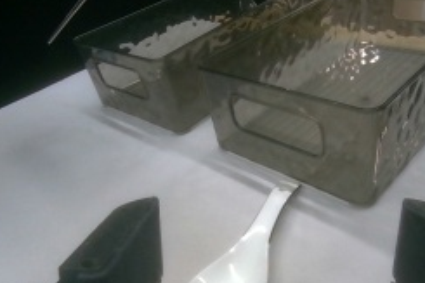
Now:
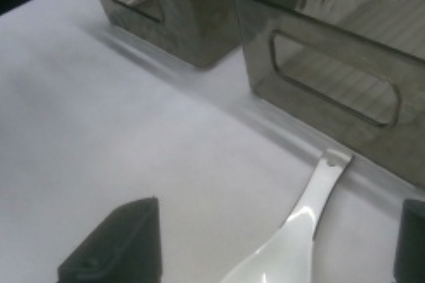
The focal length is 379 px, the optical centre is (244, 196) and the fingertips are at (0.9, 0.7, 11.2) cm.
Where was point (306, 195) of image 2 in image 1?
[262, 212]
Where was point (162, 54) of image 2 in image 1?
[147, 125]
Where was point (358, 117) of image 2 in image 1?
[297, 151]
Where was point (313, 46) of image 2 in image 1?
[261, 102]
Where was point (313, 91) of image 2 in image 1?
[264, 136]
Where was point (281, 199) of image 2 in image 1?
[243, 219]
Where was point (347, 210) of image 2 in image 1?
[297, 224]
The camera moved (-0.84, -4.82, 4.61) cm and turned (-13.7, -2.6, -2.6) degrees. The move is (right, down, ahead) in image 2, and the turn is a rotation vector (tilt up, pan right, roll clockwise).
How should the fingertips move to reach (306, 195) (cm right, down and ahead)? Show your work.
In image 1: (262, 212)
Lens distortion: small
Corrected for the turn = (262, 212) rotated by (13.7, 2.6, 2.6) degrees = (281, 122)
Shift in y = 122 - 195 = -73 px
Pixels from centre = 122 - 196 = -74 px
Depth = (focal length · move down - pixels from centre · move ahead) / shift = (379 · (-4.82) - (-74) · 4.61) / (-73) = (-1826.78 - (-341.14)) / (-73) = -1485.64 / (-73) = 20.4 cm
Right of the camera = (x - centre x) · depth / focal length = (306 - 244) · 20.4 / 379 = 3.3 cm
Down from the camera = (y - centre y) · depth / focal length = (195 - 196) · 20.4 / 379 = -0.1 cm
Offset = (right, down, depth) - fingertips = (3.3, -0.1, 20.4) - (0.9, 0.7, 11.2) = (2.4, -0.8, 9.2) cm
Would closing now pinch that exact spot? no
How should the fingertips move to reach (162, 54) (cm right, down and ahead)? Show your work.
In image 1: (147, 125)
Lens distortion: small
Corrected for the turn = (147, 125) rotated by (13.7, 2.6, 2.6) degrees = (164, 22)
Shift in y = 22 - 54 = -32 px
Pixels from centre = 22 - 196 = -174 px
Depth = (focal length · move down - pixels from centre · move ahead) / shift = (379 · (-4.82) - (-174) · 4.61) / (-32) = (-1826.78 - (-802.14)) / (-32) = -1024.64 / (-32) = 32.0 cm
Right of the camera = (x - centre x) · depth / focal length = (162 - 244) · 32.0 / 379 = -6.9 cm
Down from the camera = (y - centre y) · depth / focal length = (54 - 196) · 32.0 / 379 = -12.0 cm
Offset = (right, down, depth) - fingertips = (-6.9, -12.0, 32.0) - (0.9, 0.7, 11.2) = (-7.8, -12.7, 20.8) cm
Would closing now pinch that exact spot? no
